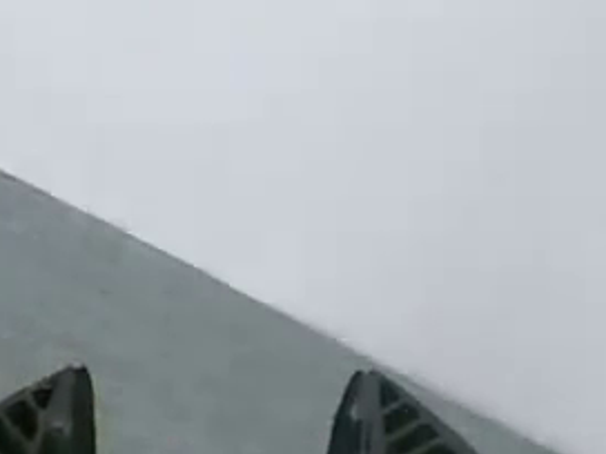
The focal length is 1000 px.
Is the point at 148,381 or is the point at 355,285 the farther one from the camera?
The more distant is the point at 355,285.

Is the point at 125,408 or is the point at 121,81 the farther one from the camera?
The more distant is the point at 121,81.

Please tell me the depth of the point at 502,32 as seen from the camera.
It's about 48.3 centimetres away.

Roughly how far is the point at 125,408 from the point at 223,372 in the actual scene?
Around 6.0 centimetres.

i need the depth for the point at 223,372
49.6 centimetres.

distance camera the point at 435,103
Roughly 51.1 centimetres from the viewpoint.

